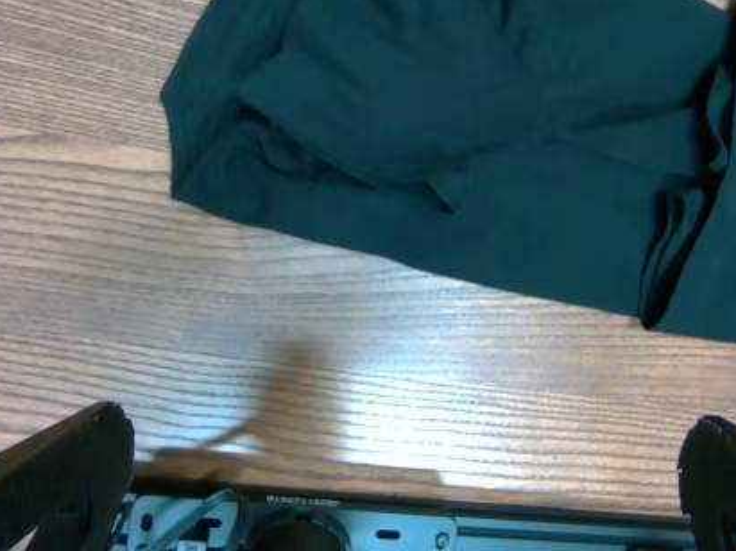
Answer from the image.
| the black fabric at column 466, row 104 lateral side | Right. |
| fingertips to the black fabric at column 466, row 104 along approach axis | 296 mm. |
